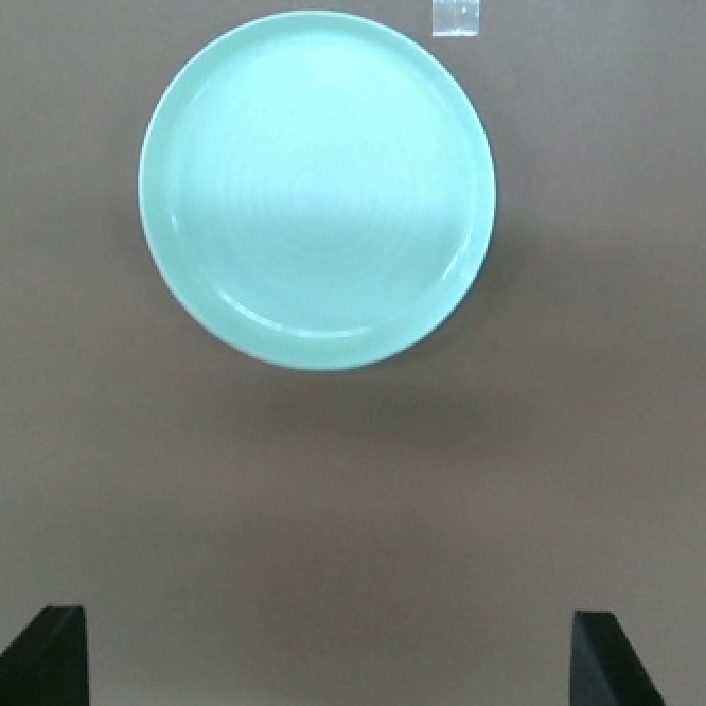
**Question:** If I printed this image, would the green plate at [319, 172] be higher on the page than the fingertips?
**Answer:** yes

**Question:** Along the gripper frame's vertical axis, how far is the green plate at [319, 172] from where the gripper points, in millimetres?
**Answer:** up by 115

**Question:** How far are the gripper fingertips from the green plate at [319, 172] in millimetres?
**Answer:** 304

